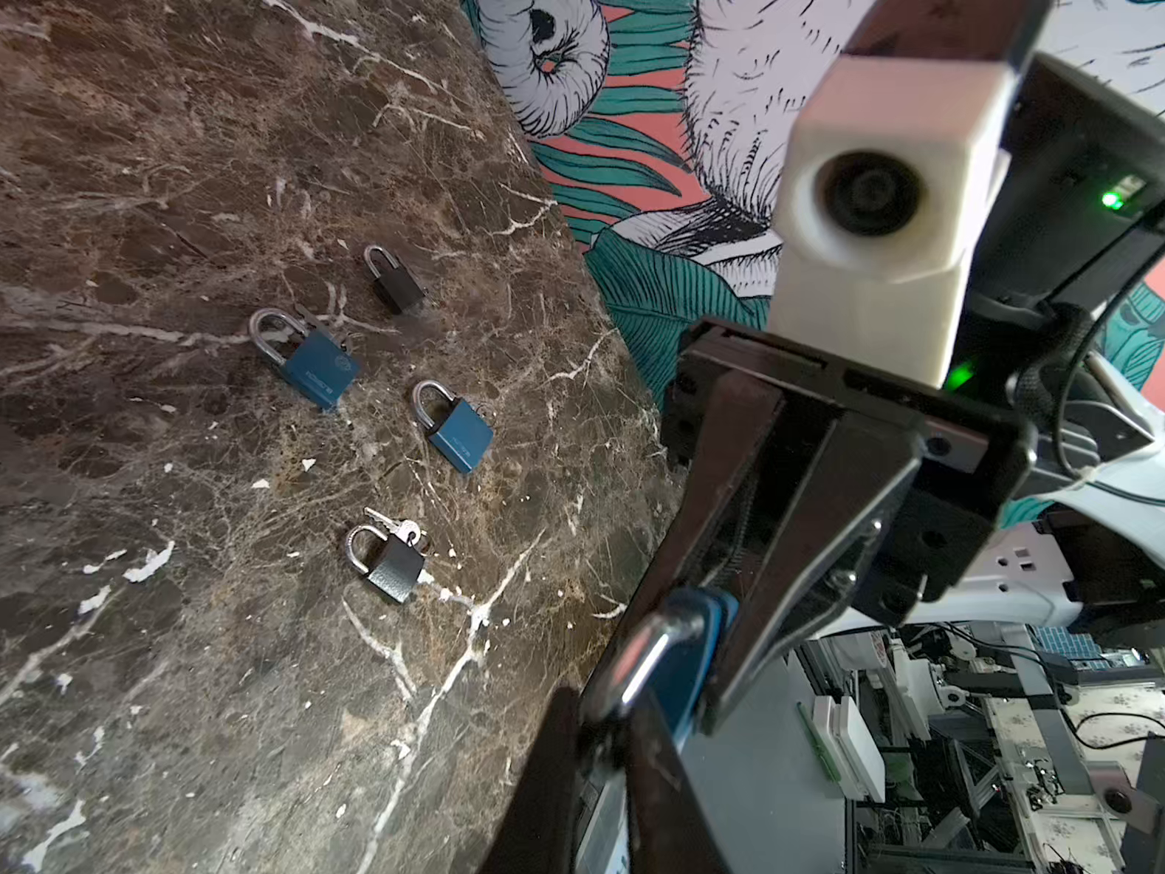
Query: Please say whether the big blue padlock seen at (318, 371) is too wide for gripper fingers that open to 7.7 centimeters. Answer yes or no.
Result: No
Query: Which side of the image should the small black padlock seen at (397, 287) move toward to become horizontally centred?
Result: Right
